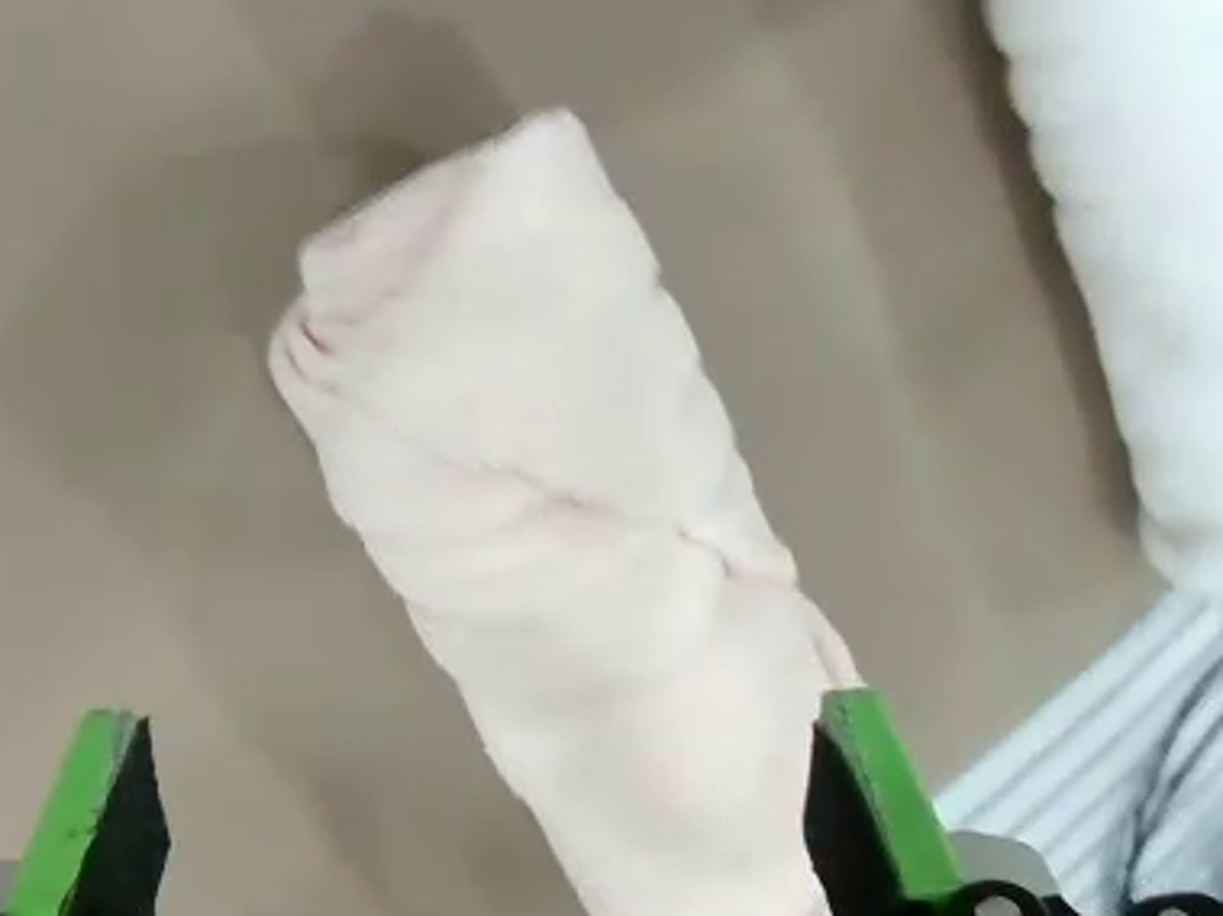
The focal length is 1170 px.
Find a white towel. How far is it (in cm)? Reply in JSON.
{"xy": [485, 353], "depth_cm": 18.5}
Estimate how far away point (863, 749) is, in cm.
11.9
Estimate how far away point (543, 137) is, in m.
0.187
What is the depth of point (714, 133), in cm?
25.9
